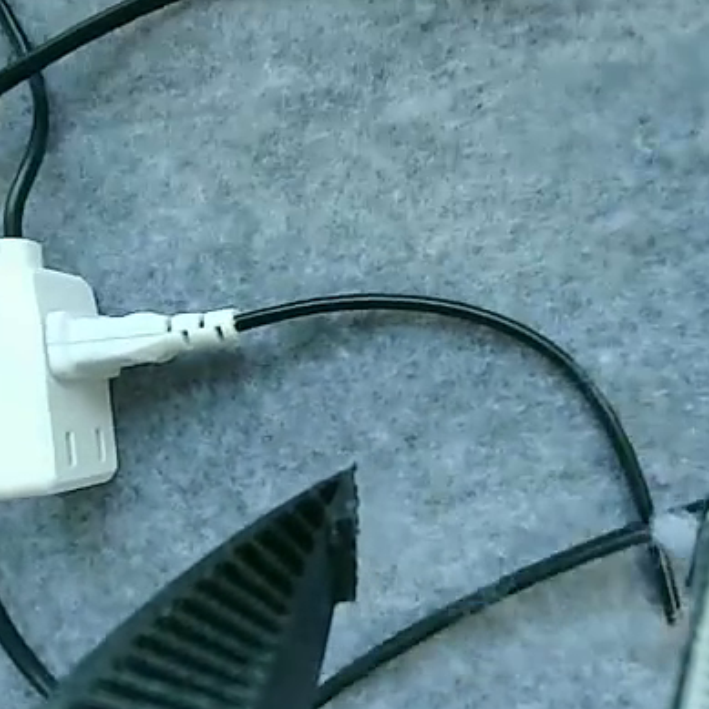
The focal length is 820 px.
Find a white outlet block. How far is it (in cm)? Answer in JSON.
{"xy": [30, 383], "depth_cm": 17.3}
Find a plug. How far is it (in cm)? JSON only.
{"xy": [133, 334], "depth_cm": 17.5}
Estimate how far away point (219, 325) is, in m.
0.18
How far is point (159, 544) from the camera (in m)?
0.20
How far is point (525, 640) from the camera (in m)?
0.17
